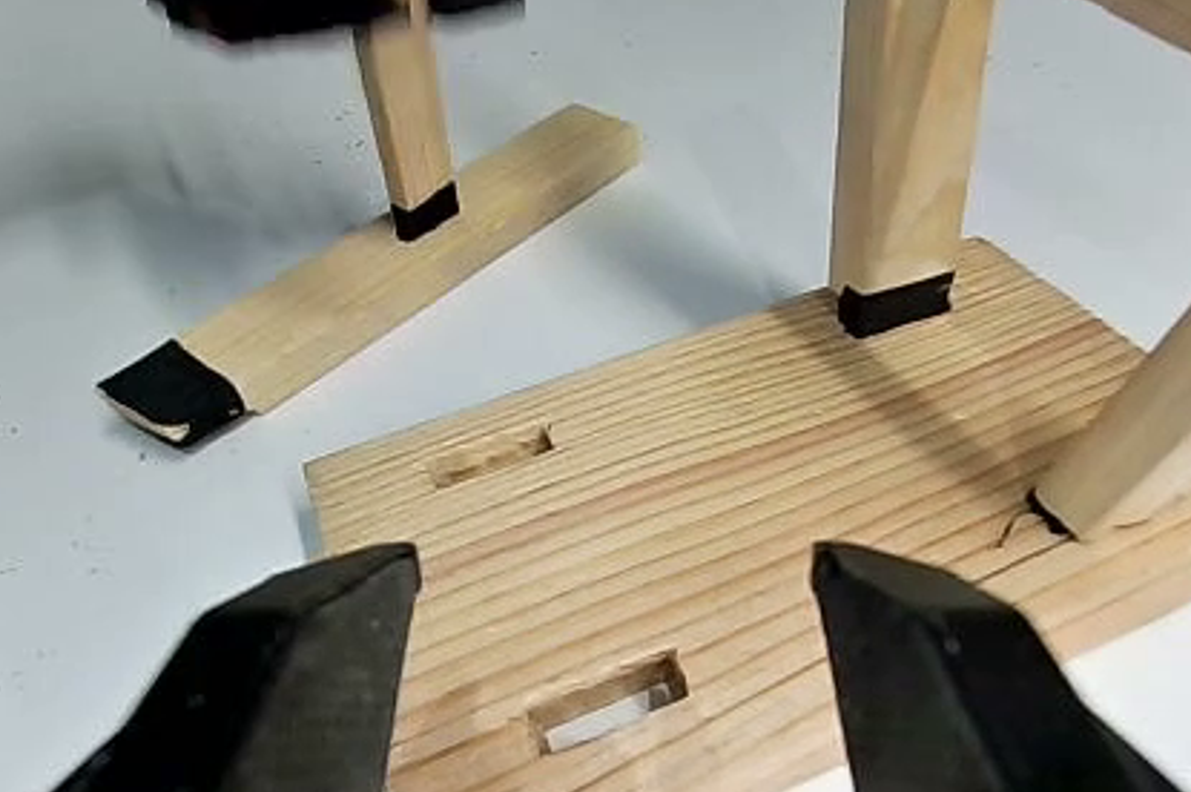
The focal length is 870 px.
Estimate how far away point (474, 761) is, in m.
0.182
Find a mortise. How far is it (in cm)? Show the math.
Pixel: (618, 701)
Edge pixels: (537, 734), (681, 676)
Apparent size = √((681 − 537)² + (734 − 676)²) = 155 px
Physical size ≈ 3.5 cm
Distance = focal length × physical size / apparent size = 870 × 3.5 / 155 = 19.6 cm
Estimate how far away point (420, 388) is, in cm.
30.2
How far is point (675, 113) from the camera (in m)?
0.418
